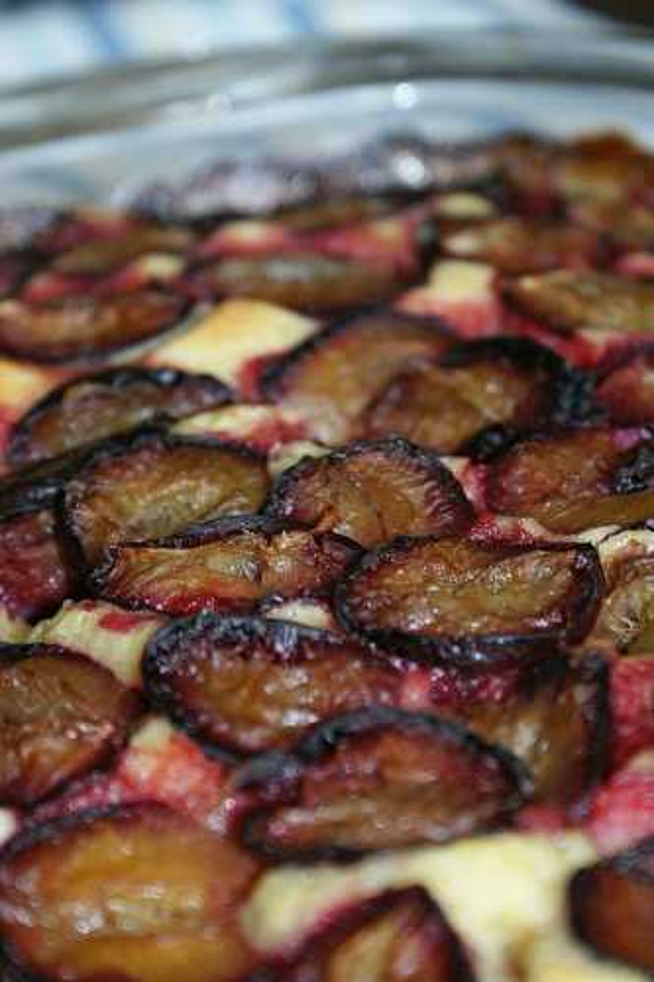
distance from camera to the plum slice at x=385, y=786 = 0.33 meters
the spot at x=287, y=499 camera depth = 0.38 meters
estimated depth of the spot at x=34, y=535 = 0.39 meters
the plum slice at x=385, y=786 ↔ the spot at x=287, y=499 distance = 0.06 meters
